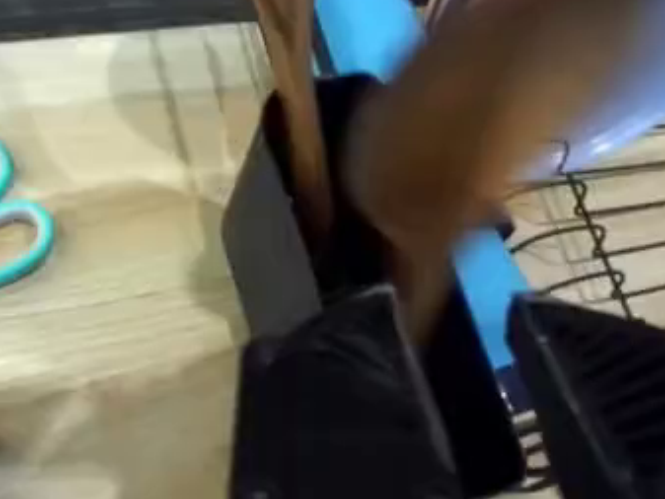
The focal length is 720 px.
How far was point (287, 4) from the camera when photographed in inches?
10.13

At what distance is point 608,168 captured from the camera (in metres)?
0.52

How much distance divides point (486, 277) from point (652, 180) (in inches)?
11.01

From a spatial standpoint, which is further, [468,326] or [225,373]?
[225,373]

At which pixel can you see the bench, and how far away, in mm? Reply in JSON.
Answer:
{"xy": [121, 357], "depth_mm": 332}

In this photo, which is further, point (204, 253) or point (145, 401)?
point (204, 253)

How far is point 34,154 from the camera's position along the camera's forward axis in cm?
35.8

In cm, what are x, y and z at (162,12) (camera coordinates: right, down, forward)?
(-29.9, -41.5, 125.6)

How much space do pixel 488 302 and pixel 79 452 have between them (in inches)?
7.47

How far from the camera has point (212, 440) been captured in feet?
1.09

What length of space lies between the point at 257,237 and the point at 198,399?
90mm

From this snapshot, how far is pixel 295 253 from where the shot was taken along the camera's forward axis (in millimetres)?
265

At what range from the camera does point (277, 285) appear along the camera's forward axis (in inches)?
11.30

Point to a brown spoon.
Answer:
[458, 160]

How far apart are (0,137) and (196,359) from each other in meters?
0.15

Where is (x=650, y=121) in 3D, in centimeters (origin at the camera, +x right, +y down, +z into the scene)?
(19.6, -7.9, 45.9)

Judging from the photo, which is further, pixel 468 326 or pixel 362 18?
pixel 362 18

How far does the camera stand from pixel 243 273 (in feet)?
1.08

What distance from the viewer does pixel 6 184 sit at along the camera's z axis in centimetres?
33.6
